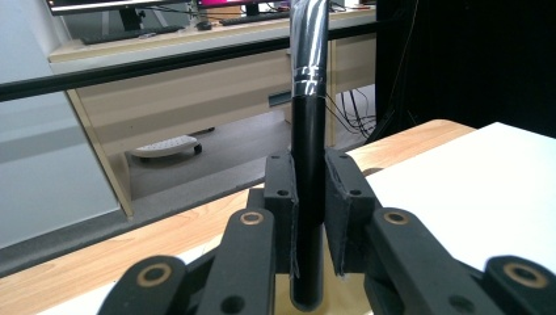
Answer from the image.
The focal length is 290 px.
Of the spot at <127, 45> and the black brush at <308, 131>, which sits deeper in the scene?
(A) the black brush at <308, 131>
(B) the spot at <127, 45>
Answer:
B
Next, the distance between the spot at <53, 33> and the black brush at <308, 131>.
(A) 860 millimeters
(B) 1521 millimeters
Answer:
B
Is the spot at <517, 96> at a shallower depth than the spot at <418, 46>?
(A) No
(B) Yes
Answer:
B
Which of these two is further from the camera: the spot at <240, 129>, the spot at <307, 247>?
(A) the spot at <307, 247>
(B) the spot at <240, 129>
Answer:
B
